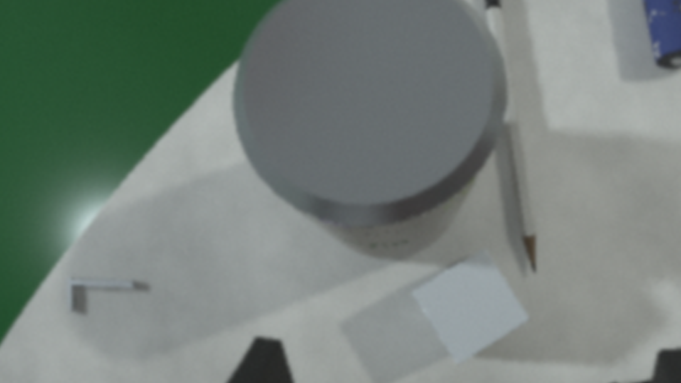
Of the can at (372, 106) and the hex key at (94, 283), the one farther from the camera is the hex key.
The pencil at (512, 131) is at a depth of 8.9 inches.
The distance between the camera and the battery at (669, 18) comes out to 8.3 inches.
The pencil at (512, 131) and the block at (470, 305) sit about 3.3 inches from each other.
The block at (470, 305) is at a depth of 7.5 inches.
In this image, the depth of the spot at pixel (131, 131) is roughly 39.4 inches.
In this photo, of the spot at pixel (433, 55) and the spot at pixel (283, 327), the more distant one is the spot at pixel (283, 327).
